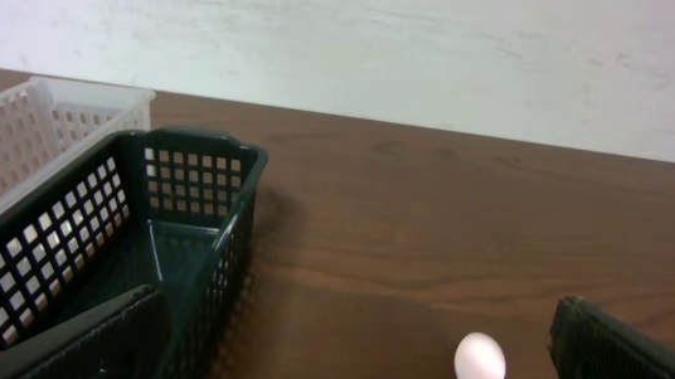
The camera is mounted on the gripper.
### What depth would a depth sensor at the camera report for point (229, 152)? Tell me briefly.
33.2cm.

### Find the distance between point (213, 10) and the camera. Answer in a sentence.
The camera is 55.1cm from point (213, 10).

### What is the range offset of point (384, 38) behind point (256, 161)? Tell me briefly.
Close to 22.6cm.

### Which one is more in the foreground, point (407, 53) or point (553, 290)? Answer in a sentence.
Point (553, 290) sits closer.

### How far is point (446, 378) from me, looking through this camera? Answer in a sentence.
It's 26.9cm away.

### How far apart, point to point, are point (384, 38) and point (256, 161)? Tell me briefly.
Looks like 31.6cm.

